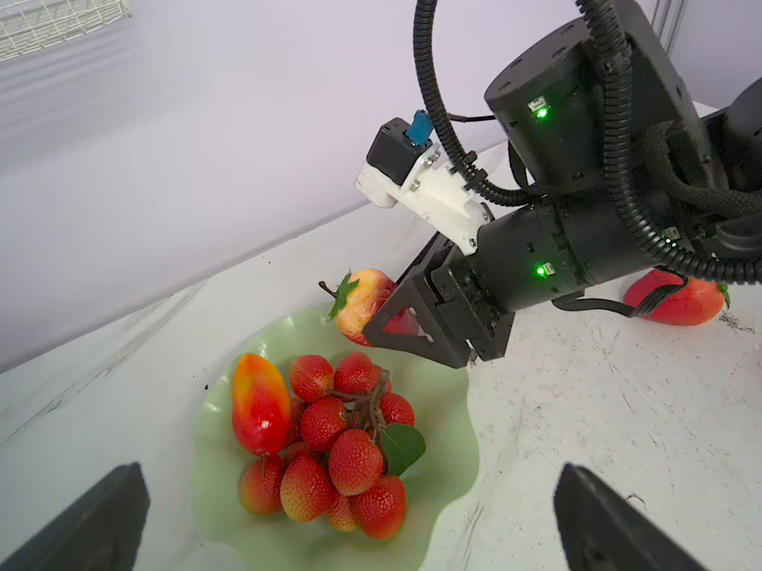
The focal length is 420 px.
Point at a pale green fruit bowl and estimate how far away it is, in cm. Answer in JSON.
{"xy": [296, 557], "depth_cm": 28.6}
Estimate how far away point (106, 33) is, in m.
0.410
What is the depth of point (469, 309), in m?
0.247
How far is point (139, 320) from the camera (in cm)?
52.8
